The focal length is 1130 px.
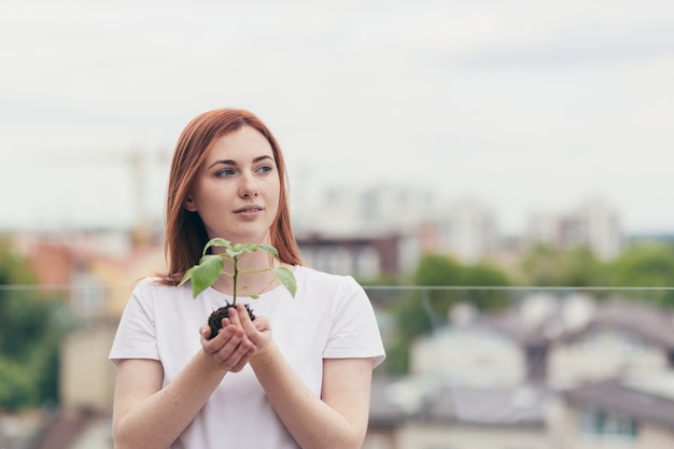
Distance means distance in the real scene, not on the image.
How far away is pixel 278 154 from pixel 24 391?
3.75 m

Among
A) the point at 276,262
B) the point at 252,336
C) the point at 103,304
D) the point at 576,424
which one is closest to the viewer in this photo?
the point at 252,336

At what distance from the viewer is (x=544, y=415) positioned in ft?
11.4

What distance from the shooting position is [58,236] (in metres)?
53.2

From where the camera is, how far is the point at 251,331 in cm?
114

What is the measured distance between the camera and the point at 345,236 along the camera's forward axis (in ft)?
197

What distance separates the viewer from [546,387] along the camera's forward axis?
5.04 meters

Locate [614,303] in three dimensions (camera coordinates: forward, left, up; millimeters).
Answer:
(2928, -718, -203)

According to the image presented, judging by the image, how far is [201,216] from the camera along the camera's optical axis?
4.41ft

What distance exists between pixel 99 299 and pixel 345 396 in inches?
86.5

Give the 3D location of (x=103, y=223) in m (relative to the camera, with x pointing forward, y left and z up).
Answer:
(54.91, 11.32, 0.05)

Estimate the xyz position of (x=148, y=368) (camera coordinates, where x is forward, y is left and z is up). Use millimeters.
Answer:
(1292, 216, -165)

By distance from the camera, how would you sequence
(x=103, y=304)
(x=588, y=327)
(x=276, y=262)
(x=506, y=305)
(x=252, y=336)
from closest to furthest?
(x=252, y=336) → (x=276, y=262) → (x=506, y=305) → (x=103, y=304) → (x=588, y=327)

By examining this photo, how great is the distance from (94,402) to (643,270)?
5178cm

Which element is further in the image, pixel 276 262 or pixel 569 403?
pixel 569 403

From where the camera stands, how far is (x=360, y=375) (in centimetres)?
129

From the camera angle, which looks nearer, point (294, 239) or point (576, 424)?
point (294, 239)

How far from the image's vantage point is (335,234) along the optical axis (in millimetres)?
59656

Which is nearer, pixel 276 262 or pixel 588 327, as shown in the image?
pixel 276 262

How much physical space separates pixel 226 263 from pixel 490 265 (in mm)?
56814

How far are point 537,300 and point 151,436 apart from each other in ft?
5.42

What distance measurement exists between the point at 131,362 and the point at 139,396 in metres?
0.04

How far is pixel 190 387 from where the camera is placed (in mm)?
1198
